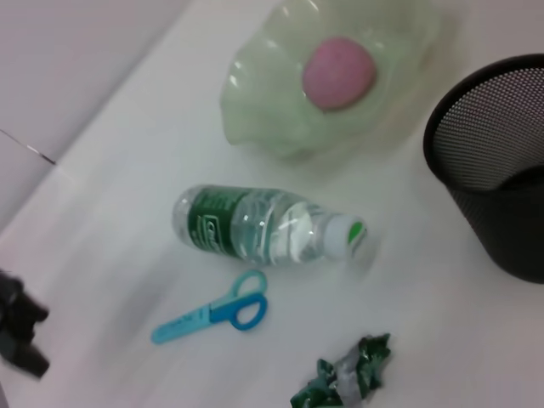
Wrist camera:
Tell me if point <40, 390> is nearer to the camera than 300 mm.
no
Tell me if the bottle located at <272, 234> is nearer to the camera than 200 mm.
no
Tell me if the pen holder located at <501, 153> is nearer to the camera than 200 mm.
no
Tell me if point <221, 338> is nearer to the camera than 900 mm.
yes
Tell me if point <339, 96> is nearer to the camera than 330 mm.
no
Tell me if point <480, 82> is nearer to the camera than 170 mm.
no
